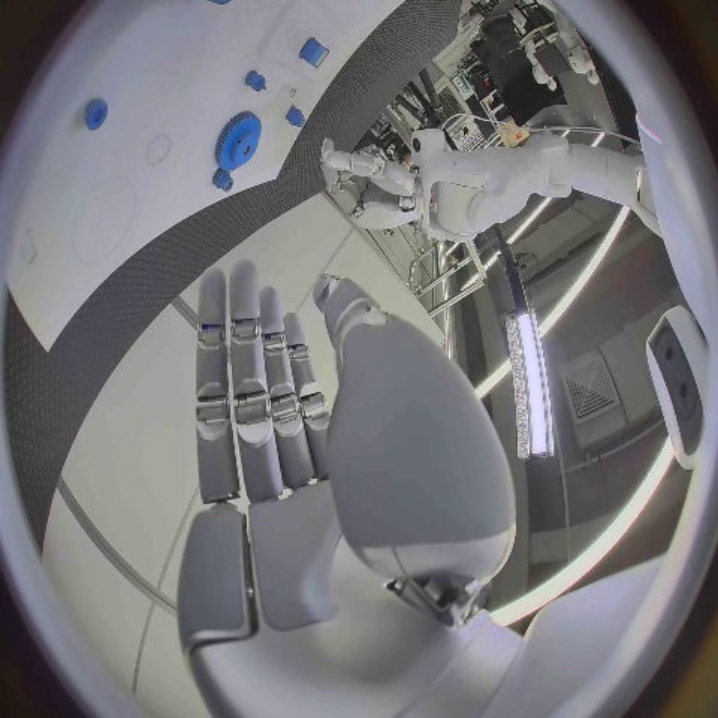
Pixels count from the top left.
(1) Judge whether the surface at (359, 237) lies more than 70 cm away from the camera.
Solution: yep
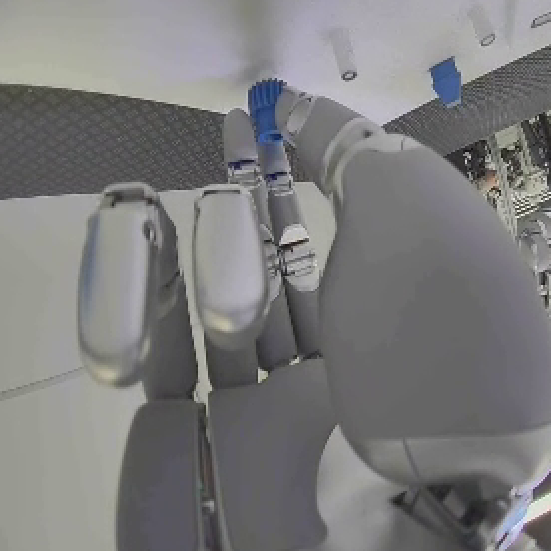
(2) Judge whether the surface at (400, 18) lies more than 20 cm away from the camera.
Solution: nope
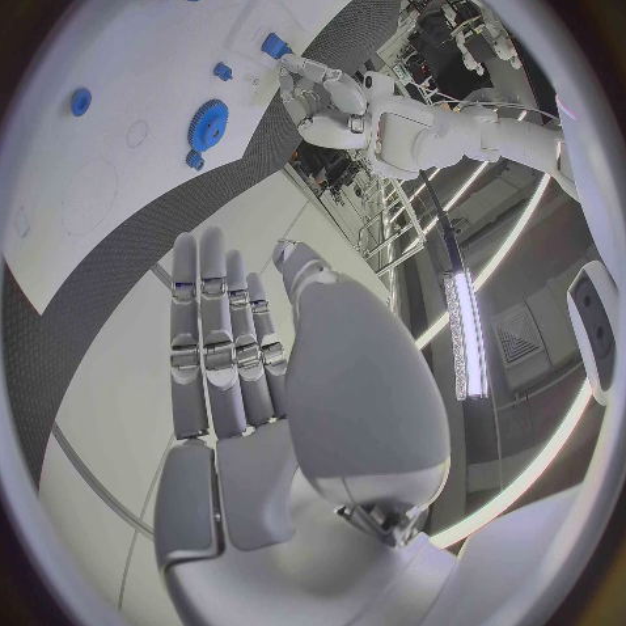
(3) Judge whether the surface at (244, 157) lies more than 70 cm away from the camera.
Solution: nope
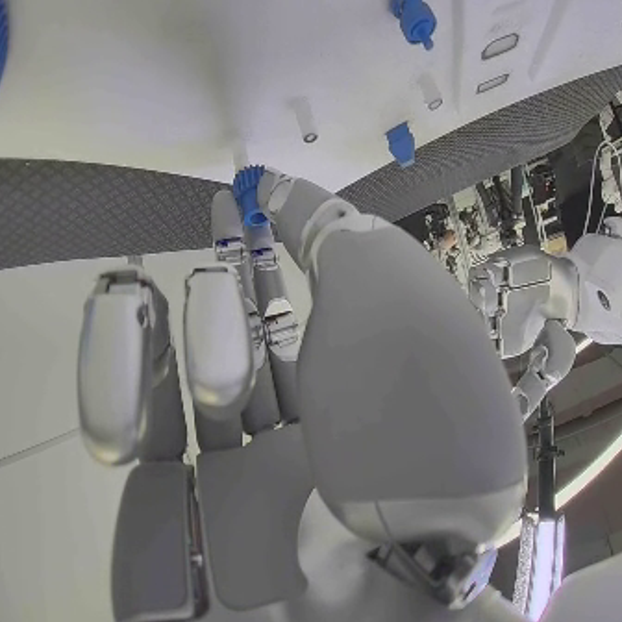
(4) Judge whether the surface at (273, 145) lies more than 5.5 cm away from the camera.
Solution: yep
